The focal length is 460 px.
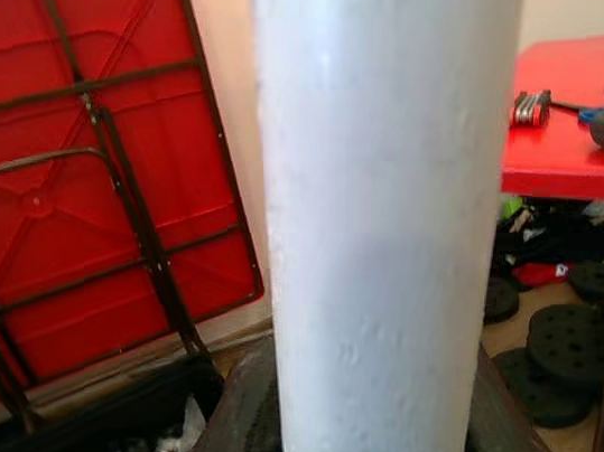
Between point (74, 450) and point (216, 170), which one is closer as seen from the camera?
point (74, 450)

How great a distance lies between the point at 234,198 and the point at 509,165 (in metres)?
0.726

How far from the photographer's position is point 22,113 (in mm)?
843

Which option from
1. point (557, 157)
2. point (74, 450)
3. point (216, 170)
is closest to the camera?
point (557, 157)

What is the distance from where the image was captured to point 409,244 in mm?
53

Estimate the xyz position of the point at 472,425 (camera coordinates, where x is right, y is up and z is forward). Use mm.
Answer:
(25, -30, 68)

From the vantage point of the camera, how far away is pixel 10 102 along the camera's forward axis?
829 millimetres

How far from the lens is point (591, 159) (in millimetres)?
405

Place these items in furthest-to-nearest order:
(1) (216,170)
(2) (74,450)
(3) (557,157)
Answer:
(1) (216,170)
(2) (74,450)
(3) (557,157)

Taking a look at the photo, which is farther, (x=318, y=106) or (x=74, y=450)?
(x=74, y=450)

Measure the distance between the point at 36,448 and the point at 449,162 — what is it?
94.6cm

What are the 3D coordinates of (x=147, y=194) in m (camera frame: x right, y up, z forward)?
(-0.337, 0.070, 0.980)

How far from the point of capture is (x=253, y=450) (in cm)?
6.3

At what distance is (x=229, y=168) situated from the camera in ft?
3.400

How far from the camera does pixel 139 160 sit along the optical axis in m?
0.952

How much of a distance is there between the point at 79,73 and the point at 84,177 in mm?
206

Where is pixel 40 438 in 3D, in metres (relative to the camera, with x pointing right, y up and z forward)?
(-0.445, -0.362, 0.775)

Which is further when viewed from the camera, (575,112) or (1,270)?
(1,270)

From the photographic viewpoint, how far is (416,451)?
6.2cm

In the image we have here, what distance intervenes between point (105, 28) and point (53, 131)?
225 mm

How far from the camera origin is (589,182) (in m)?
0.389

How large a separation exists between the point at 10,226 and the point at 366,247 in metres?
1.028

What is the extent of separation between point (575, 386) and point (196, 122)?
37.70 inches
